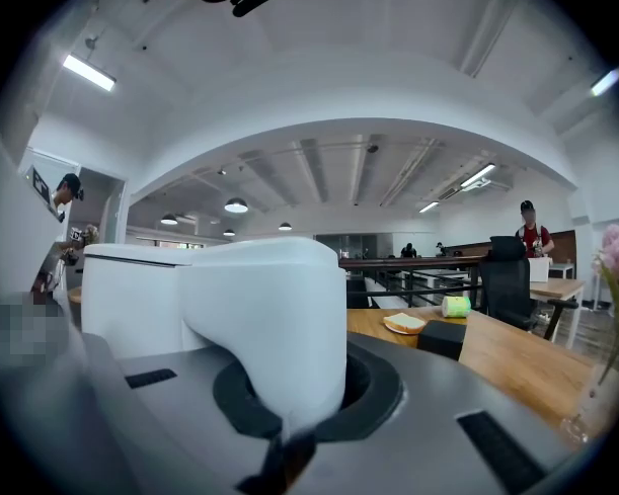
(1) I'd like to know which is nearer the camera: the point at (332, 151) or the point at (343, 181). Answer in a sentence.
Solution: In the depth comparison of the point at (332, 151) and the point at (343, 181), the closer one is the point at (332, 151).
(2) Measured from the camera, is the point at (205, 145) farther than the point at (376, 192)?
Solution: No
(3) Of the point at (424, 247) and the point at (438, 197), which one is farther from the camera? Answer in a sentence.
Solution: Of the point at (438, 197) and the point at (424, 247), the more distant from the viewpoint is the point at (424, 247).
(4) Measure the point at (205, 145) to the point at (343, 181), straight line. [m] Answer in a sentence.
Solution: The point at (343, 181) lies at a distance from the point at (205, 145) of about 4.20 meters.
(5) What is the distance between the camera and the point at (194, 218)? [m] Answer in a sentence.
Solution: The point at (194, 218) has a depth from the camera of 4.74 meters.
(6) How far apart, point to point, are the point at (424, 247) and the point at (332, 151)? [m] Answer in a sentence.
Solution: Measured point to point, the point at (424, 247) and the point at (332, 151) are 4.92 meters apart.
